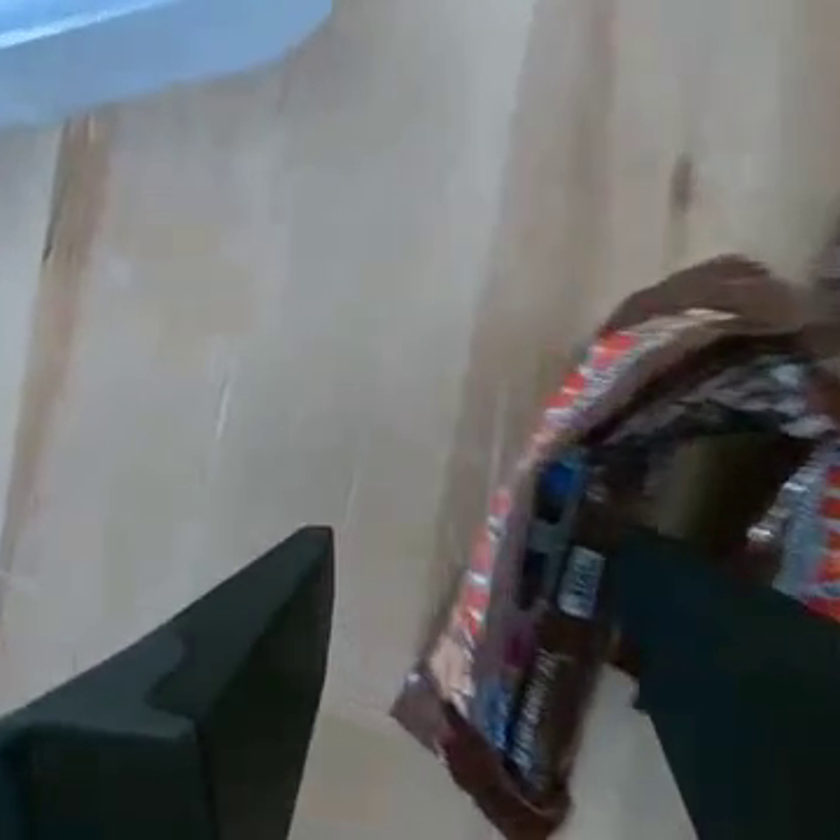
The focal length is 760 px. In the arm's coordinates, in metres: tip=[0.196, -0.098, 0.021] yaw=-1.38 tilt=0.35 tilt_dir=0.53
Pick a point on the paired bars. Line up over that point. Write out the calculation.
Paired bars: pixel (586, 561)
Going straight down, the gripper lands at: (472, 561)
Gap right in the picture: about 0.016 m
Gap up in the picture: about 0.000 m
Picture right, in the arm's axes = (cos(yaw), sin(yaw)) = (cos(-1.38), sin(-1.38)) = (0.190, -0.982)
Picture up, in the arm's axes = (-sin(yaw), cos(yaw)) = (0.982, 0.190)
Move = gap right * picture right + gap up * picture up = 0.016 * (0.190, -0.982) + 0.000 * (0.982, 0.190) = (0.003, -0.016) m
Goal = tip + move = (0.196, -0.098) + (0.003, -0.016) = (0.199, -0.114) m
Length of the move = sqrt(0.003^2 + (-0.016)^2) = 0.016 m
Lined up before moving (within 0.02 m)? 0.016 < 0.02, so yes
